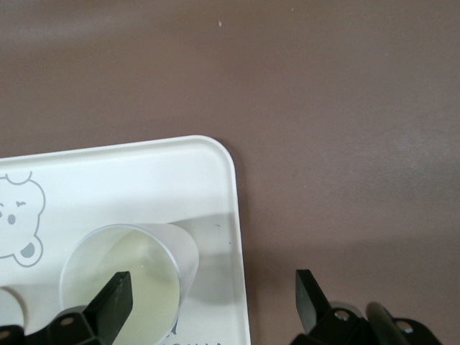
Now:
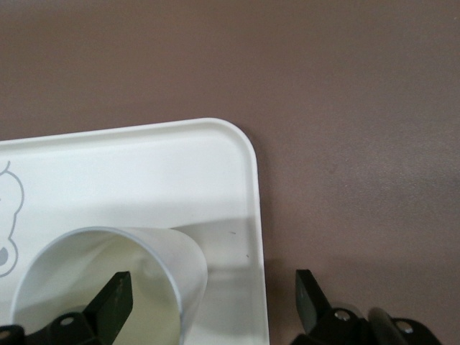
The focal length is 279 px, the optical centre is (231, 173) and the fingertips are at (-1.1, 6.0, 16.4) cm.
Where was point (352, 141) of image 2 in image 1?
[309, 151]
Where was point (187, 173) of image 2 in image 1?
[180, 179]
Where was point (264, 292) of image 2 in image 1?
[243, 270]
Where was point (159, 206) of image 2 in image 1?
[158, 206]
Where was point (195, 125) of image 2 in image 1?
[185, 141]
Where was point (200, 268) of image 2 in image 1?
[192, 253]
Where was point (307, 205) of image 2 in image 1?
[275, 202]
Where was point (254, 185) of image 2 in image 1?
[233, 187]
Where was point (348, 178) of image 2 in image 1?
[307, 180]
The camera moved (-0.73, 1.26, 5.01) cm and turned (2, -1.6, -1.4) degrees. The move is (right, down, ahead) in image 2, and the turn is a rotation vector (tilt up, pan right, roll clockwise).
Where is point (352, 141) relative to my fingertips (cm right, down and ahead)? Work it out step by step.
Match in image 1: (309, 151)
Lens distortion: small
Without the rotation = (309, 151) rotated by (-2, 1.6, 1.4) degrees = (318, 163)
Disparity in x = 318 - 352 = -34 px
Pixels from centre = 318 - 231 = 87 px
Depth = (focal length * move right - pixels from centre * move ahead) / disparity = (279 * (-0.73) - 87 * 5.01) / (-34) = (-203.67 - 435.87) / (-34) = -639.54 / (-34) = 18.8 cm
Right of the camera = (x - centre x) * depth / focal length = (352 - 231) * 18.8 / 279 = 8.2 cm
Down from the camera = (y - centre y) * depth / focal length = (141 - 173) * 18.8 / 279 = -2.2 cm
Offset = (right, down, depth) - fingertips = (8.2, -2.2, 18.8) - (-1.1, 6.0, 16.4) = (9.3, -8.2, 2.4) cm
If I closed now, would that point be between the fingertips? no
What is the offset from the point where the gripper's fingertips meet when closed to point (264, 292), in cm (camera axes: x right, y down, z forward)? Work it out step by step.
Match in image 1: (243, 270)
Lens distortion: small
Without the rotation = (243, 270) rotated by (-2, 1.6, 1.4) degrees = (248, 282)
Disparity in x = 248 - 264 = -16 px
Pixels from centre = 248 - 231 = 17 px
Depth = (focal length * move right - pixels from centre * move ahead) / disparity = (279 * (-0.73) - 17 * 5.01) / (-16) = (-203.67 - 85.17) / (-16) = -288.84 / (-16) = 18.1 cm
Right of the camera = (x - centre x) * depth / focal length = (264 - 231) * 18.1 / 279 = 2.1 cm
Down from the camera = (y - centre y) * depth / focal length = (292 - 173) * 18.1 / 279 = 7.7 cm
Offset = (right, down, depth) - fingertips = (2.1, 7.7, 18.1) - (-1.1, 6.0, 16.4) = (3.2, 1.7, 1.7) cm
If I closed now, would that point be between the fingertips? no
